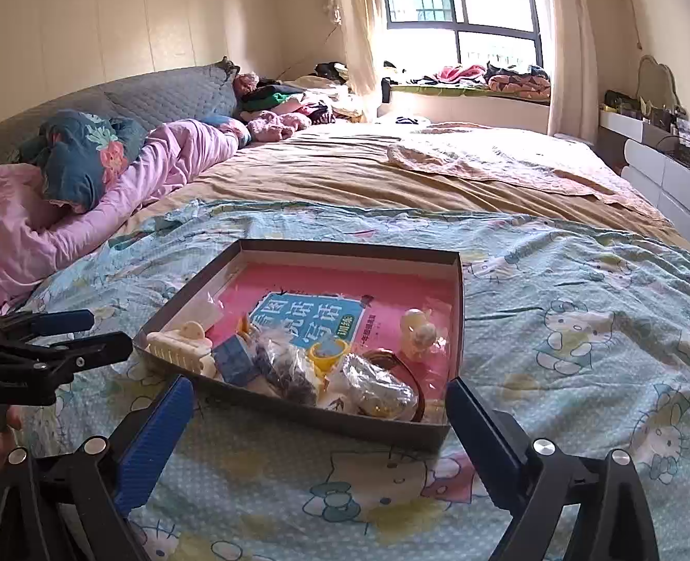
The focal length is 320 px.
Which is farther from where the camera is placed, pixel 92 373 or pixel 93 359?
pixel 92 373

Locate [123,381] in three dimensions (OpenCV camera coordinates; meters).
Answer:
(-0.231, 0.105, 0.263)

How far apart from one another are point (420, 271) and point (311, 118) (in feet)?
6.278

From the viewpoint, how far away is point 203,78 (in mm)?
1670

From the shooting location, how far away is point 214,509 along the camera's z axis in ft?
0.540

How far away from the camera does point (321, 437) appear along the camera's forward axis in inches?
8.67

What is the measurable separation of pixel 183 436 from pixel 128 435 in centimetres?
18.7

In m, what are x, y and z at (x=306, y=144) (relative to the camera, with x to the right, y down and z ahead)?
(-0.159, -0.586, 1.280)

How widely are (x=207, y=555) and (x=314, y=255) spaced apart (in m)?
0.358

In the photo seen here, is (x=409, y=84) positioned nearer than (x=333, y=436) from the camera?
No

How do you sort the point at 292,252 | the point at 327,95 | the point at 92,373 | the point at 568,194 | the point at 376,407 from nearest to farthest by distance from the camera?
the point at 376,407
the point at 92,373
the point at 292,252
the point at 568,194
the point at 327,95

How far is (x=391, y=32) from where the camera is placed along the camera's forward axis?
8.282 ft

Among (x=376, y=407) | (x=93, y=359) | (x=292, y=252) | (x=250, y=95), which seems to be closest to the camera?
(x=93, y=359)

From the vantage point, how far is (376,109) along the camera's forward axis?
237.3 centimetres

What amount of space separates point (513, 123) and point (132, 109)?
9.141 ft

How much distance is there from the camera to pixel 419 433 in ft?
0.628

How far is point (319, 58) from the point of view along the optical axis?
2400 mm

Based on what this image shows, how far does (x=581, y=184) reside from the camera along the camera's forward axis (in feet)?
2.119

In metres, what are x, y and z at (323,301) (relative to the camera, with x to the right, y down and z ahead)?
(-0.024, 0.024, 0.358)

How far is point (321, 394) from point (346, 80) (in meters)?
2.746

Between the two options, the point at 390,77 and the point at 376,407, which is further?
the point at 390,77

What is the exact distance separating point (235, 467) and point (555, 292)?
378mm

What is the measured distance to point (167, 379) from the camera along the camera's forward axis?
27.2 cm
